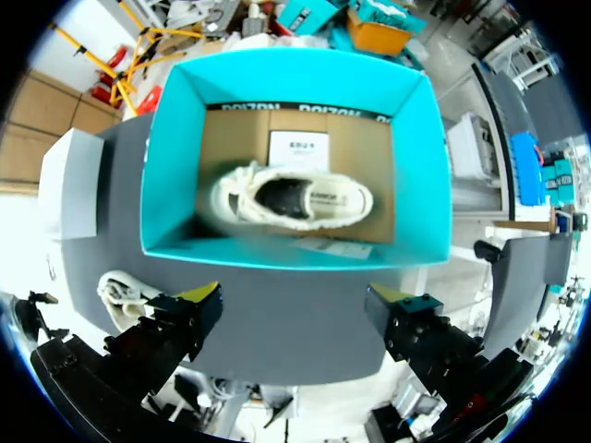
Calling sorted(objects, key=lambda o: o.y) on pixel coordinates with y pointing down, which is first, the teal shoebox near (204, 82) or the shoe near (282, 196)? the teal shoebox
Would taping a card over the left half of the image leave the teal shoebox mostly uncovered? no
